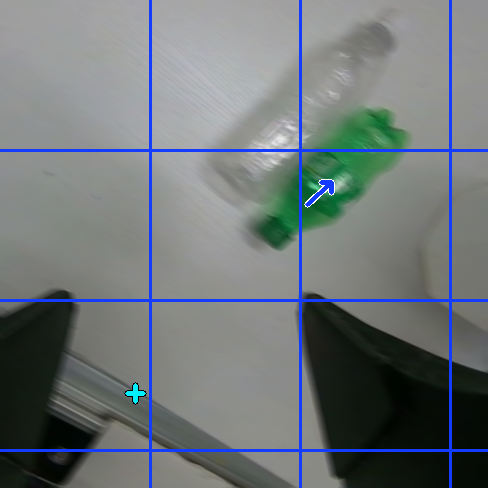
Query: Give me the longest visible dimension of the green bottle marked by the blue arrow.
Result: 15.7 centimetres
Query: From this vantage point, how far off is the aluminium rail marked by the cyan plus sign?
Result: 44.3 centimetres
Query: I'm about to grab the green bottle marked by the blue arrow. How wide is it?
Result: 5.7 centimetres
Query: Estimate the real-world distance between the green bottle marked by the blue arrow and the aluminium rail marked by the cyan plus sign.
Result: 29.5 centimetres
